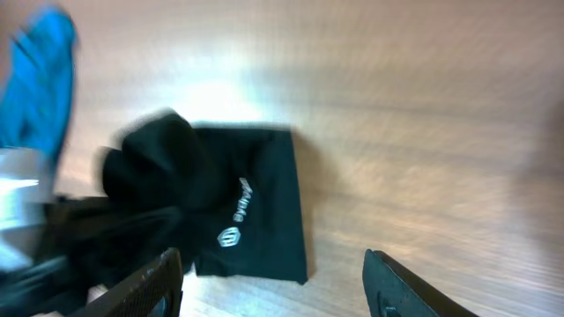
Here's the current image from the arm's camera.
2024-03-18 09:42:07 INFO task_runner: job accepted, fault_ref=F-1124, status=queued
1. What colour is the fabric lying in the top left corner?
Bright blue
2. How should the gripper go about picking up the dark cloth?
Pinch a raised fold of the fabric gently and lift it slowly.
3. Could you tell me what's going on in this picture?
A blurry close-up shows dark cloth with pale printed markings bunched on a wooden-looking surface, with blue fabric in the corner and dark gripper tips at the bottom edge.
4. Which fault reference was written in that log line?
F-1124
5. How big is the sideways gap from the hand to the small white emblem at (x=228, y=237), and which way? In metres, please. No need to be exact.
0.06 to the left
